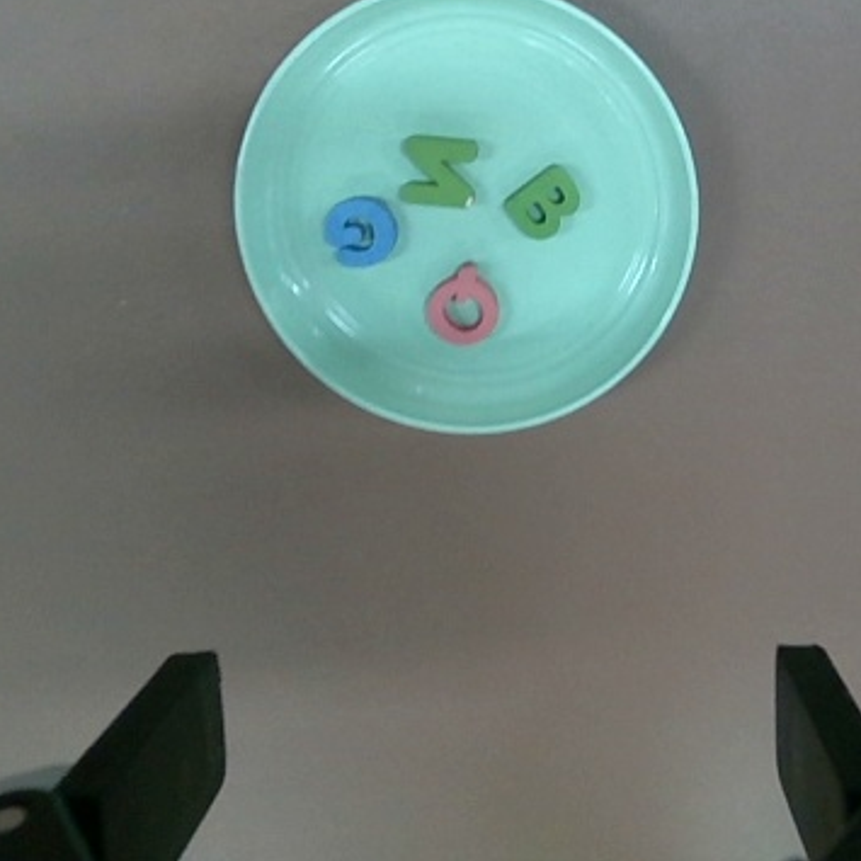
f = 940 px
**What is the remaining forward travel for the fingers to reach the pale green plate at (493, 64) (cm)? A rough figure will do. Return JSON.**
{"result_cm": 26}

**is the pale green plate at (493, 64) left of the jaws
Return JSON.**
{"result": true}

